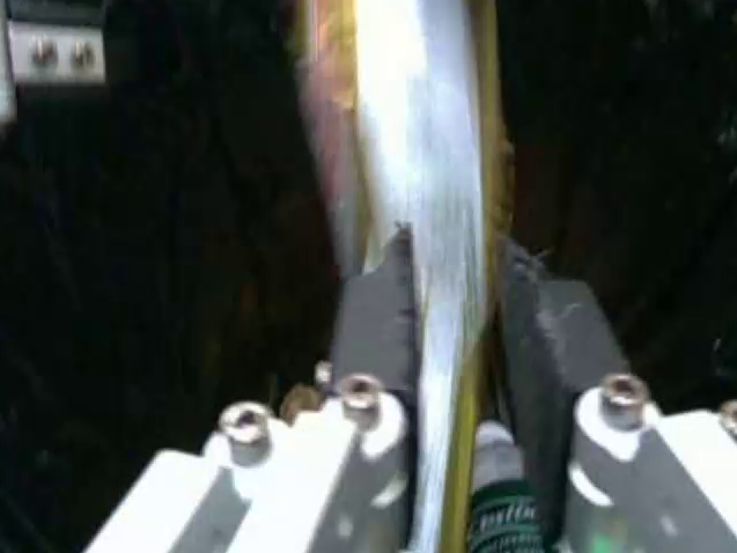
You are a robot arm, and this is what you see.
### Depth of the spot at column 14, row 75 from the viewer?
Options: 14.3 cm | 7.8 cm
14.3 cm

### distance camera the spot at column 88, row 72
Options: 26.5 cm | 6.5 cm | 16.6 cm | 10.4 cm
16.6 cm

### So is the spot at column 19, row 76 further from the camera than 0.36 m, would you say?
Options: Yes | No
No

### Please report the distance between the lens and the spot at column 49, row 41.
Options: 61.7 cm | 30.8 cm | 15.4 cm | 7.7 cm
15.4 cm

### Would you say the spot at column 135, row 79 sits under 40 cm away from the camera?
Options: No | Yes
Yes

